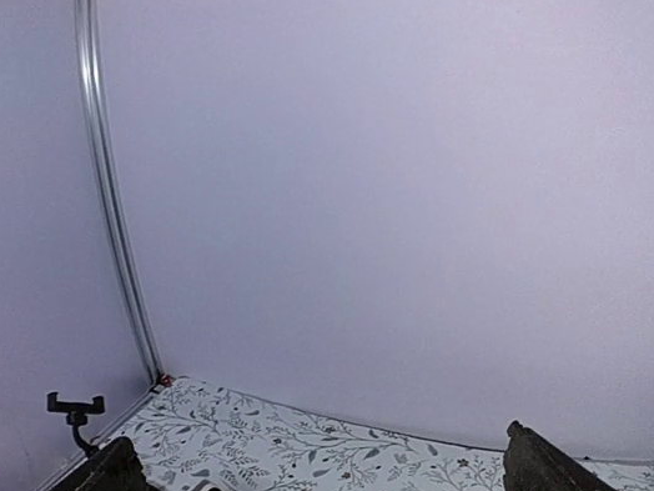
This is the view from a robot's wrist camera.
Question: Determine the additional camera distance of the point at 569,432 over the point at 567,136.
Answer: Roughly 120mm

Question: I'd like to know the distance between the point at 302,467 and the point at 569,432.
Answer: Roughly 436mm

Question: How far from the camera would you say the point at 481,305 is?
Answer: Roughly 558mm

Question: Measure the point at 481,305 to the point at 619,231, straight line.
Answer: Roughly 215mm

